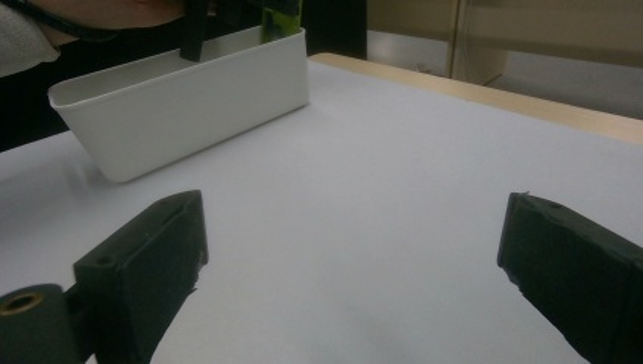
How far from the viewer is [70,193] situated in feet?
1.12

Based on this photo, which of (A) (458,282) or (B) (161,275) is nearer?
(B) (161,275)

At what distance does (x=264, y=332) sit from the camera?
0.20 metres

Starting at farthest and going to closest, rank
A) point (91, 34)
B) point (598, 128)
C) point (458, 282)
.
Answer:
point (598, 128)
point (91, 34)
point (458, 282)

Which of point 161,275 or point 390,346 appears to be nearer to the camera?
point 161,275

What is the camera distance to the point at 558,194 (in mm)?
261

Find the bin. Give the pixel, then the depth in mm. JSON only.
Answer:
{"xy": [190, 106], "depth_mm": 345}

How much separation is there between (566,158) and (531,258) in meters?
0.28

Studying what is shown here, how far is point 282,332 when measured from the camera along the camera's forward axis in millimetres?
198

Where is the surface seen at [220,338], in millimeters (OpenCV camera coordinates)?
(-61, 95, 199)

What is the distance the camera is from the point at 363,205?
0.28m

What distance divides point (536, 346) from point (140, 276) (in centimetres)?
20.0

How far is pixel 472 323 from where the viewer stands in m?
0.19

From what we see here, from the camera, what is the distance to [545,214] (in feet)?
0.25

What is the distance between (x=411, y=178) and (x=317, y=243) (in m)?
0.11

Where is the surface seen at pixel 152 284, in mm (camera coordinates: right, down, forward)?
(-34, 21, 67)

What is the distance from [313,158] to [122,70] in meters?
0.25

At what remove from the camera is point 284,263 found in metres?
0.24
